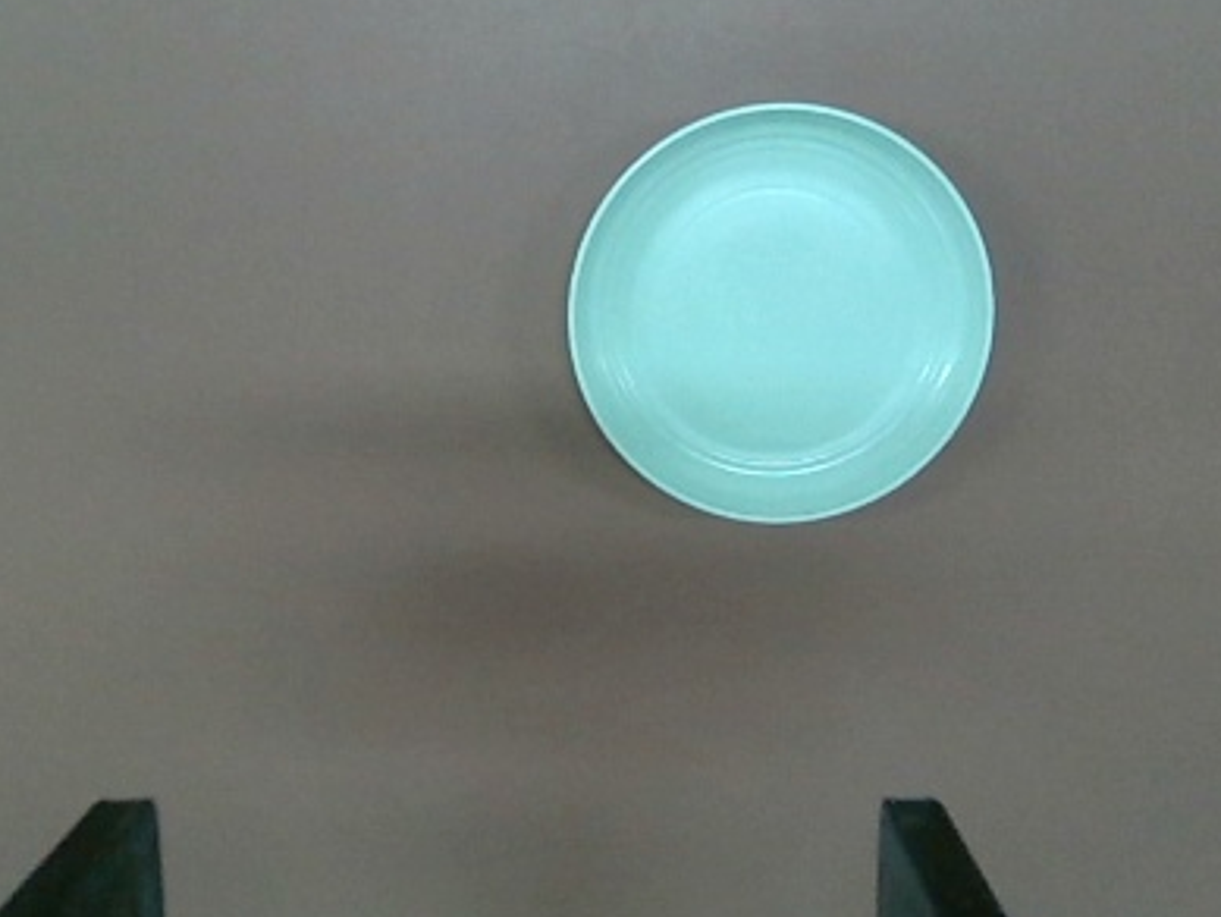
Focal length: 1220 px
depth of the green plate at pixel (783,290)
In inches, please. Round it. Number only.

23

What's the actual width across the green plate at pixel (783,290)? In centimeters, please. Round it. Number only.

20

